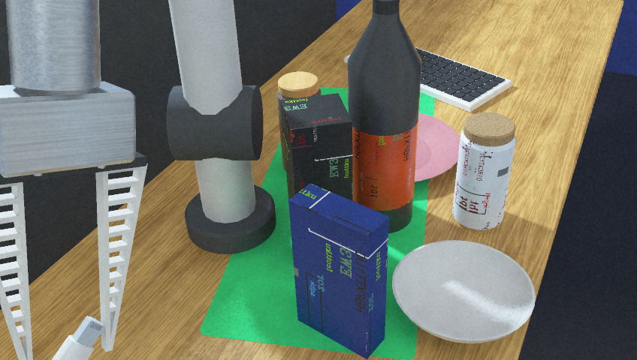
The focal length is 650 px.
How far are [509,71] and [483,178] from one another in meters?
0.505

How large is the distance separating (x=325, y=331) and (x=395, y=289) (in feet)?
0.304

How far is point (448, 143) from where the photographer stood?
1.022 meters

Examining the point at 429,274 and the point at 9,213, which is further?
the point at 429,274

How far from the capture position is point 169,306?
0.779 metres

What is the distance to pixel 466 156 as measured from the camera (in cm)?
81.4

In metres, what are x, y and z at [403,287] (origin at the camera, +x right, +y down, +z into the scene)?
(0.100, 0.127, 0.764)

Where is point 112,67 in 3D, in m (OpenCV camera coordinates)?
(-0.353, -0.194, 1.112)

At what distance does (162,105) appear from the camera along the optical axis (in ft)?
4.139

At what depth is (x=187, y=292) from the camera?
797mm

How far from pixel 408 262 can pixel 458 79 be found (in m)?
0.519

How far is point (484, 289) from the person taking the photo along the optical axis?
0.777 m

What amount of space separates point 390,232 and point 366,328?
220mm

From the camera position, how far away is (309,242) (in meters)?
0.664

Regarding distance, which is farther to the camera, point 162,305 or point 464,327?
point 162,305

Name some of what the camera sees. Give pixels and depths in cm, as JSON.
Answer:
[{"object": "bottle", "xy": [384, 115], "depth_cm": 76.6}, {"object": "jar", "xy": [484, 170], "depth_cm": 80.9}, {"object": "plug", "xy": [80, 341], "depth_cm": 39.6}, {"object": "bowl", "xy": [463, 291], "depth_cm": 77.6}]

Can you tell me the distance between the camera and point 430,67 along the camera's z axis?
4.069 feet

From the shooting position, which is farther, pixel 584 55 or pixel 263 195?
pixel 584 55
